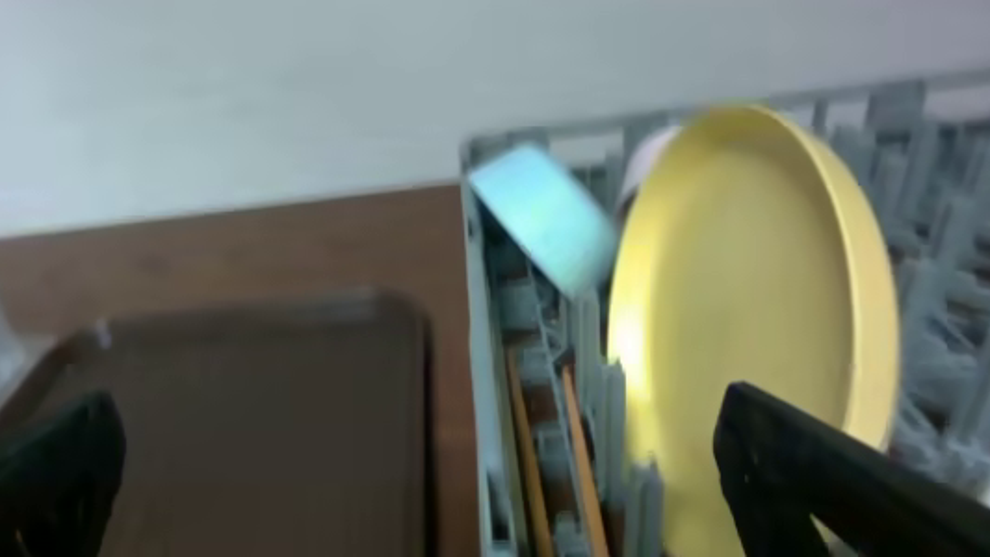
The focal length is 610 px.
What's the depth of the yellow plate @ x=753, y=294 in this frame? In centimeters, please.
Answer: Roughly 24.9 cm
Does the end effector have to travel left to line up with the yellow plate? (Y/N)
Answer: N
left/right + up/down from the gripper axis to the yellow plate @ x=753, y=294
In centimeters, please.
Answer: Right by 14.3 cm, down by 6.0 cm
